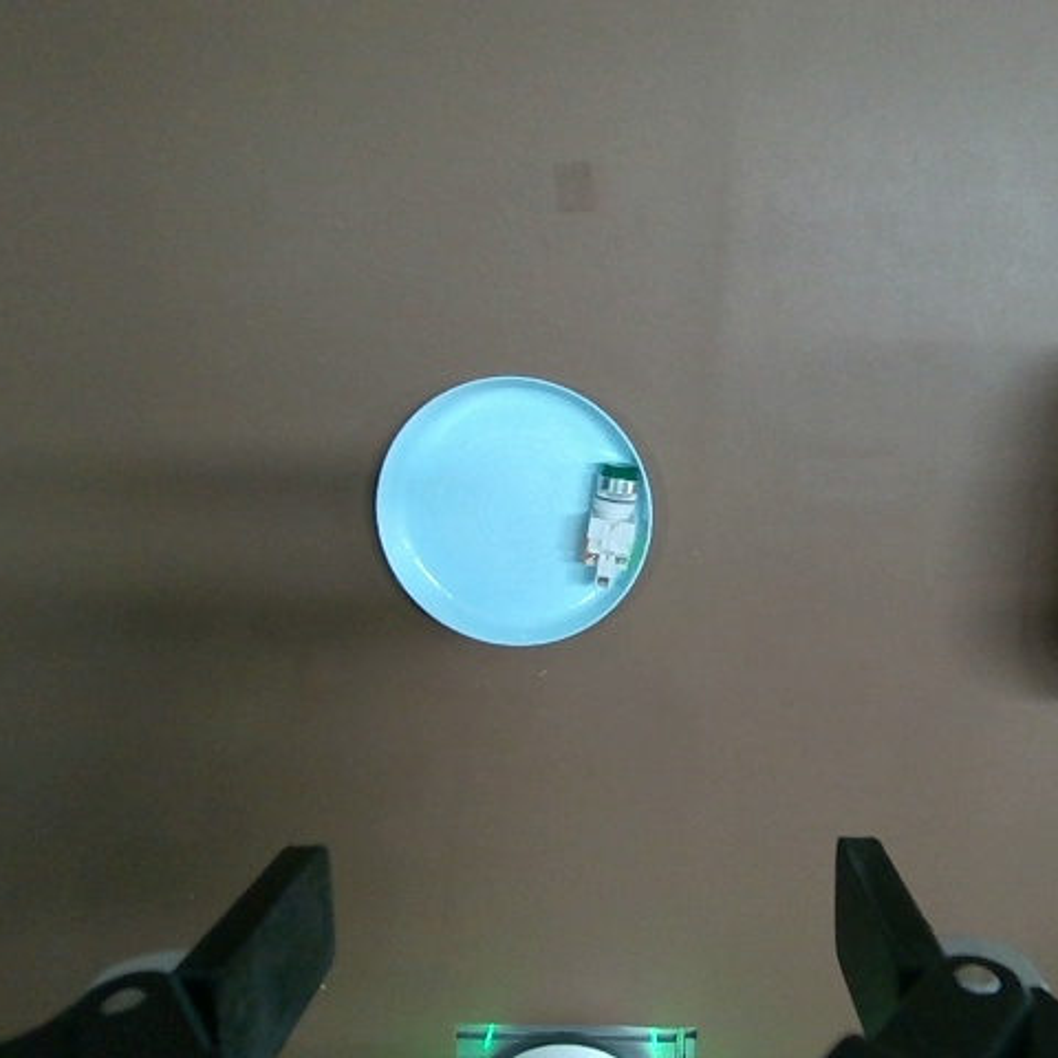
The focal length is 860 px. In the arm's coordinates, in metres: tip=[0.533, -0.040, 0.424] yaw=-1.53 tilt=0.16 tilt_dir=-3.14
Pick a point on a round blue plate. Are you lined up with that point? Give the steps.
Round blue plate: pixel (468, 530)
Where the gripper would land: (630, 477)
Offset right in the picture ~ -0.114 m
Offset up in the picture ~ -0.038 m
Picture right, in the arm's axes = (cos(yaw), sin(yaw)) = (cos(-1.53), sin(-1.53)) = (0.041, -0.999)
Picture up, in the arm's axes = (-sin(yaw), cos(yaw)) = (0.999, 0.041)
Move = offset right * picture right + offset up * picture up = -0.114 * (0.041, -0.999) + (-0.038) * (0.999, 0.041) = (-0.043, 0.112) m
Goal = tip + move = (0.533, -0.040) + (-0.043, 0.112) = (0.490, 0.072) m
Length of the move = sqrt((-0.043)**2 + 0.112**2) = 0.120 m
Lined up (within 0.02 m)? 0.120 >= 0.02, so no
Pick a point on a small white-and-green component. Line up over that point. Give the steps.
Small white-and-green component: pixel (611, 530)
Where the gripper would land: (630, 477)
Offset right in the picture ~ -0.013 m
Offset up in the picture ~ -0.032 m
Picture right, in the arm's axes = (cos(yaw), sin(yaw)) = (cos(-1.53), sin(-1.53)) = (0.041, -0.999)
Picture up, in the arm's axes = (-sin(yaw), cos(yaw)) = (0.999, 0.041)
Move = offset right * picture right + offset up * picture up = -0.013 * (0.041, -0.999) + (-0.032) * (0.999, 0.041) = (-0.033, 0.012) m
Goal = tip + move = (0.533, -0.040) + (-0.033, 0.012) = (0.500, -0.028) m
Length of the move = sqrt((-0.033)**2 + 0.012**2) = 0.035 m
Lined up before moving (within 0.02 m)? 0.035 >= 0.02, so no
